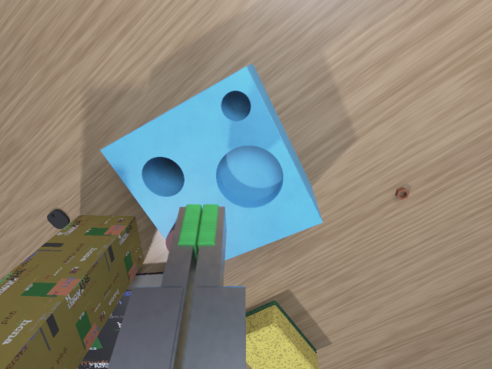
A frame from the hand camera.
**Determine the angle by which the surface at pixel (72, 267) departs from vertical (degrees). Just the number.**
0

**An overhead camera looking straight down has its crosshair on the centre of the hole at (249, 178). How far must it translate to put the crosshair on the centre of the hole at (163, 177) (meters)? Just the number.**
0.062

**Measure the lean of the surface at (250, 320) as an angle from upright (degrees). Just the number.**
1

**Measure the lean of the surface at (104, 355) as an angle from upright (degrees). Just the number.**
90

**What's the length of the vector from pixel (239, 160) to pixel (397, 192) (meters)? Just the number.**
0.152

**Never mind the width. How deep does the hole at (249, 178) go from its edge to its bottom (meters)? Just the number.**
0.014

